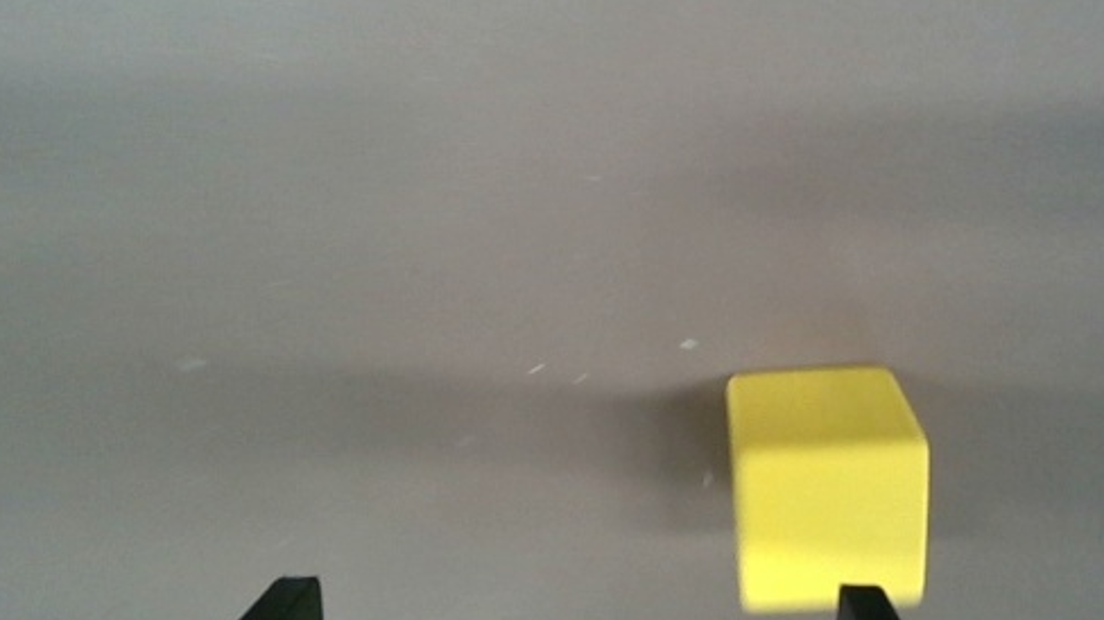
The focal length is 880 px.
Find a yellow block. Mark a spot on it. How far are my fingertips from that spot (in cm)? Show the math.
Where the fingertips would meet: pixel (588, 605), depth ≈ 16.4 cm
Yellow block: pixel (829, 442), depth ≈ 20.9 cm
Ahead = object depth − fingertip depth = 20.9 − 16.4 = 4.5 cm
Right of the fingertips ≈ 5.5 cm
Down from the fingertips ≈ -2.2 cm
Straight-line distance = √(ahead² + right² + down²) = √(4.5² + 5.5² + (-2.2)²) = 7.4 cm
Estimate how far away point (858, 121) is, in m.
0.23
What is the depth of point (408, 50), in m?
0.23
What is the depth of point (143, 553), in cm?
29.2
